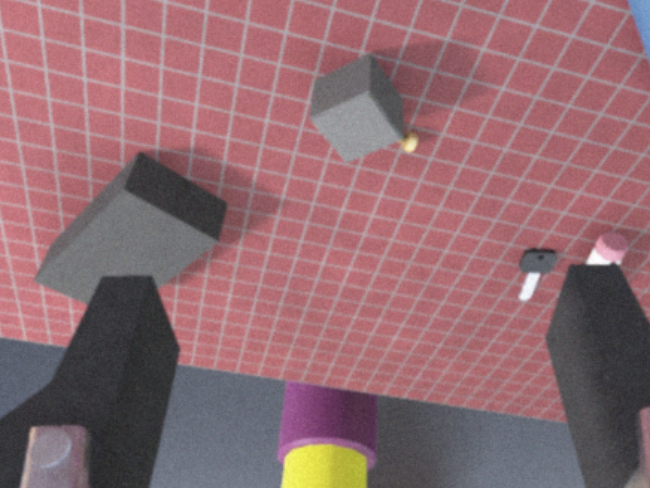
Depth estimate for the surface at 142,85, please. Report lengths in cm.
30.2

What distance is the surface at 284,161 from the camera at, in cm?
33.3

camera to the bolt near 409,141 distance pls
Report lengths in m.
0.305

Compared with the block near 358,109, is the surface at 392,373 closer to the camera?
no

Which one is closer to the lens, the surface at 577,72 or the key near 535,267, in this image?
surface at 577,72

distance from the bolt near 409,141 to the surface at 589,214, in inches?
4.8

